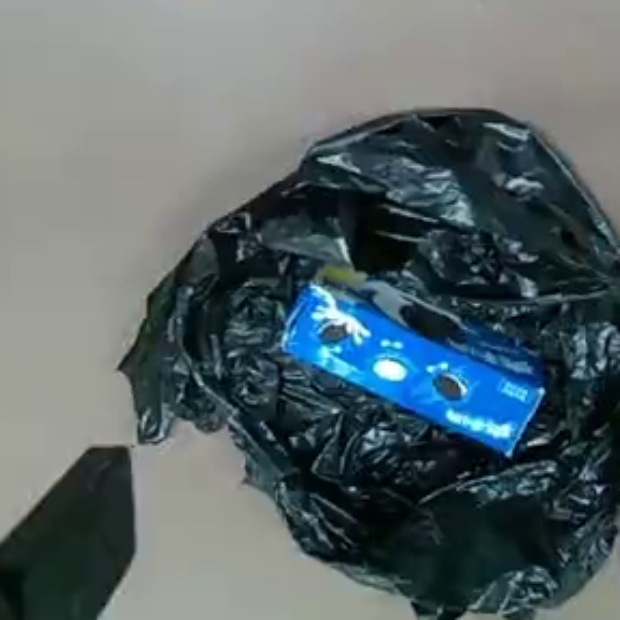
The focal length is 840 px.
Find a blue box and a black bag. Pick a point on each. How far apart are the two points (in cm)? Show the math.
Blue box: at (463, 379), depth ≈ 56.7 cm
Black bag: at (451, 203), depth ≈ 50.4 cm
Difference across the image ≈ 12.1 cm
Depth difference = 56.7 - 50.4 = 6.3 cm
Straight-line distance = sqrt(difference across the image^2 + depth difference^2) = sqrt(12.1^2 + 6.3^2) = 13.6 cm
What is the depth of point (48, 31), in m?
0.589
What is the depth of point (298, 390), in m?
0.632
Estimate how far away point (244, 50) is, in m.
0.586
